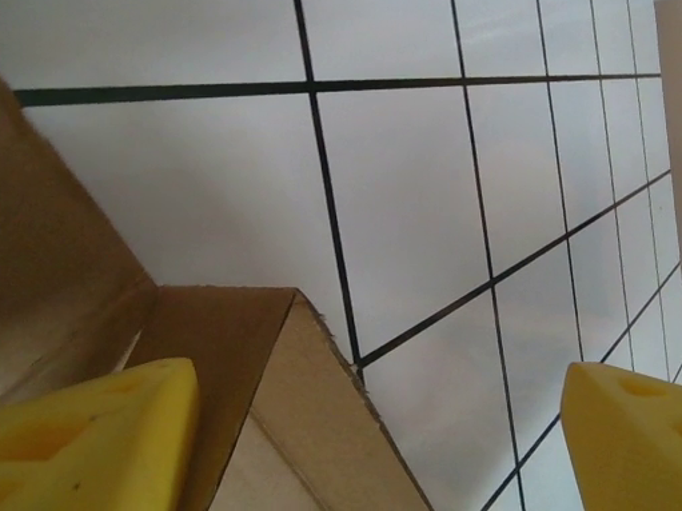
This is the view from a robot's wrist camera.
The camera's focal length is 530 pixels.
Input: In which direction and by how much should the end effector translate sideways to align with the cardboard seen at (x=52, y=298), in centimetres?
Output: 7.3 to the left
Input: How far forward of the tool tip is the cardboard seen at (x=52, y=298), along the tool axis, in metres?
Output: 0.026
